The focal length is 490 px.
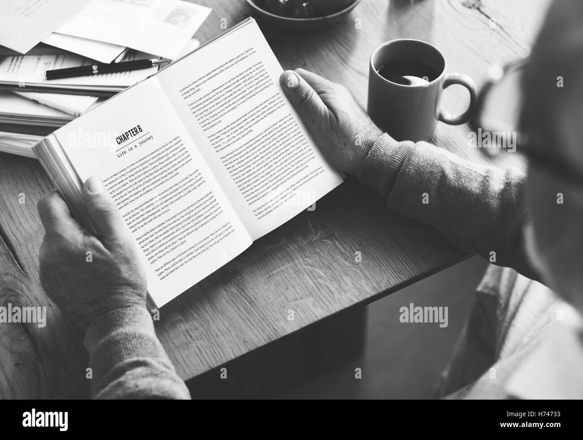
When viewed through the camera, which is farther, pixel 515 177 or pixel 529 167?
pixel 515 177

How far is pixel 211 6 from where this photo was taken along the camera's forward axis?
40.4 inches

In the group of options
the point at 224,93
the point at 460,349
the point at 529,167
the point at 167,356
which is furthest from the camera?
the point at 460,349

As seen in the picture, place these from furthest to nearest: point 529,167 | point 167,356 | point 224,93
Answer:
point 224,93, point 167,356, point 529,167

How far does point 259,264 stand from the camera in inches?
29.7

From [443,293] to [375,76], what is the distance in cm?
104

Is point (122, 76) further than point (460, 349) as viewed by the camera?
No

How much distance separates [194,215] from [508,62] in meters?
0.68

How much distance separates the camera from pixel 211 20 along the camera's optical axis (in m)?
1.00

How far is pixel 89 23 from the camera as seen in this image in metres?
0.92

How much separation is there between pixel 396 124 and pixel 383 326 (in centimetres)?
91

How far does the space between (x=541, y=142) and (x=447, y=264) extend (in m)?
0.44

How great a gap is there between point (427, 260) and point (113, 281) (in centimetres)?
46

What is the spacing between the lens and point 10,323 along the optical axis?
2.31 ft

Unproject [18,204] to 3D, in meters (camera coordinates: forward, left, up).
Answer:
(0.80, 0.45, 0.03)

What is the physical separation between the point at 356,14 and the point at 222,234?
595 millimetres

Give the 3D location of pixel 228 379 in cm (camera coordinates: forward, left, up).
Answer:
(128, 16, -42)

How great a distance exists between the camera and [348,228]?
0.79 metres

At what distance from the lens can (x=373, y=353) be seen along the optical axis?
1527 mm

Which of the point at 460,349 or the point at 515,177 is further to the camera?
the point at 460,349

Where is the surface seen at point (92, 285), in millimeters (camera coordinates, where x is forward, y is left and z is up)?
(666, 272, -90)

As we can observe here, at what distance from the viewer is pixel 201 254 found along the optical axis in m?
0.72

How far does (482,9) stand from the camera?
103 centimetres
